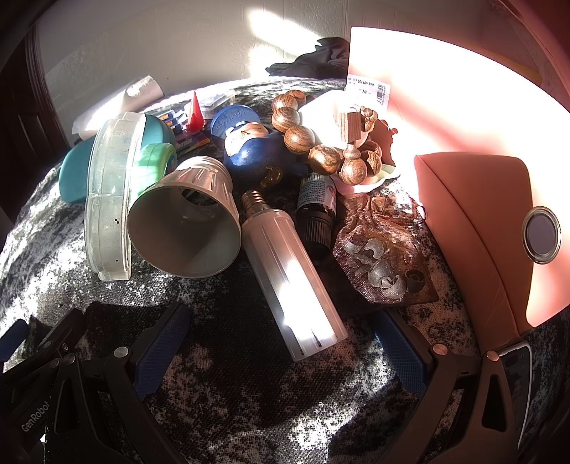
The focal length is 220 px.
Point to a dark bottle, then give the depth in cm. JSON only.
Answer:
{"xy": [317, 207], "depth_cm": 12.5}

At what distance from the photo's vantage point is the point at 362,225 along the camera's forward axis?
5.06 inches

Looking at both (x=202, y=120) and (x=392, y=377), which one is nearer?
(x=392, y=377)

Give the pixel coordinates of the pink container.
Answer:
(474, 221)

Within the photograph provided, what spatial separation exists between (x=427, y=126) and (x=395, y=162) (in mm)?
51

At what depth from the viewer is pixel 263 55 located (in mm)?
443

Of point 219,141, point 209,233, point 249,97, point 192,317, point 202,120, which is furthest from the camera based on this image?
point 249,97

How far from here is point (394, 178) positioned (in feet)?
0.544

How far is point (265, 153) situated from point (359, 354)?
0.409ft

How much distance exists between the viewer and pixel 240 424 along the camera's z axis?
0.229ft

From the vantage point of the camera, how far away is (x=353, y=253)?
0.118m

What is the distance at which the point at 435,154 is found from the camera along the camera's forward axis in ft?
0.378

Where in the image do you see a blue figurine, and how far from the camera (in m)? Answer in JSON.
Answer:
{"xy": [249, 143], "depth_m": 0.128}

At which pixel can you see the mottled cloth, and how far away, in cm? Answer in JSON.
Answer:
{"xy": [249, 393], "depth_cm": 8.0}

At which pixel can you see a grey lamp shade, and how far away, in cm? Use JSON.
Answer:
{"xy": [189, 221], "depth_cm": 13.1}

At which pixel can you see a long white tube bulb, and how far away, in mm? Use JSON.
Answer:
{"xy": [292, 271], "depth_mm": 91}

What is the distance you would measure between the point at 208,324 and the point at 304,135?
123 millimetres

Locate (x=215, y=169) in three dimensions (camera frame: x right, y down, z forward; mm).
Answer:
(-35, -39, 111)

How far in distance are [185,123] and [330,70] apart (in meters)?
0.391

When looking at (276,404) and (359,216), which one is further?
(359,216)

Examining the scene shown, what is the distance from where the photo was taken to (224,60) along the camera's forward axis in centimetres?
43.7

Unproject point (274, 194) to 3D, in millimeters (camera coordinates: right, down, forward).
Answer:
(-4, -34, 155)

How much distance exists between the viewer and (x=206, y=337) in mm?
96
